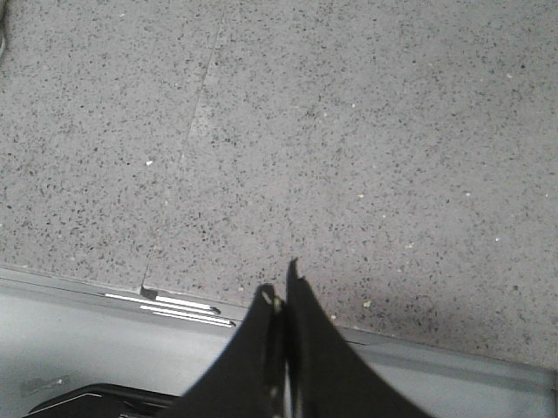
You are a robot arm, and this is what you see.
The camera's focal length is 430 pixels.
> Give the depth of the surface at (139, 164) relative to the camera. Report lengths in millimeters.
300mm from the camera.
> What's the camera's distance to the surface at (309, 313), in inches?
Close to 3.7in.
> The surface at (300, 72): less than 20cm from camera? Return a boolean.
False
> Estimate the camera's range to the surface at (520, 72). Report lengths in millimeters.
That's 329mm.
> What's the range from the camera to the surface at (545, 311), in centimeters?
Approximately 26.8cm.
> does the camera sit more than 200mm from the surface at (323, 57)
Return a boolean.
True
